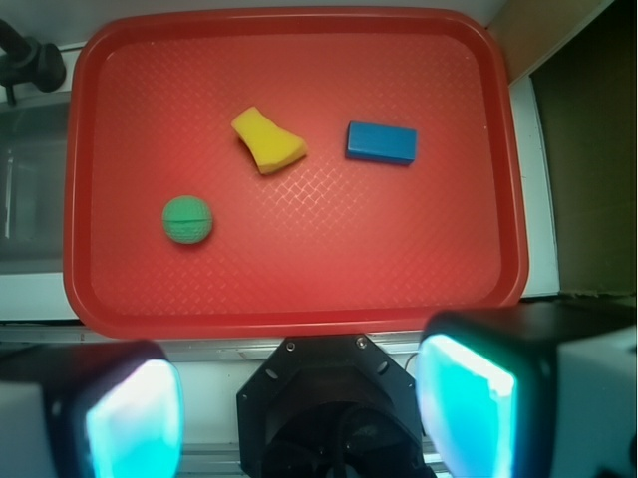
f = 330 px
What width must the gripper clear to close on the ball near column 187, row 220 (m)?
0.037 m
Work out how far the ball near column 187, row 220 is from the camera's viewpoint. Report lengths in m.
0.248 m
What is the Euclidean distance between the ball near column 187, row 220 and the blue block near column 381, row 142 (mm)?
172 mm
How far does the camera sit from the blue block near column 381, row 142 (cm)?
28.0 cm
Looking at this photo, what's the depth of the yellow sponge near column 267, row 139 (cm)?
26.1 cm
